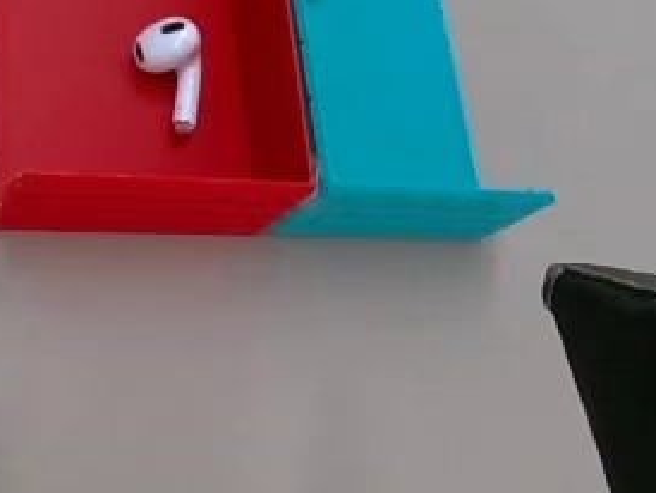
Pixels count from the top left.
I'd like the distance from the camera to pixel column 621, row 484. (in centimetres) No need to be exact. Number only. 10
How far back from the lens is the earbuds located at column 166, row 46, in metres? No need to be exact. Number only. 0.24
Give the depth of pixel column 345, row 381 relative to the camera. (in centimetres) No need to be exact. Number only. 25
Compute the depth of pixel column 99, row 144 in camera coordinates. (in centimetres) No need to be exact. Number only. 23
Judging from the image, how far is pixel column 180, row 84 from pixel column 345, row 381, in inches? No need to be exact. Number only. 3
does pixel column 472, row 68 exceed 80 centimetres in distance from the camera No.
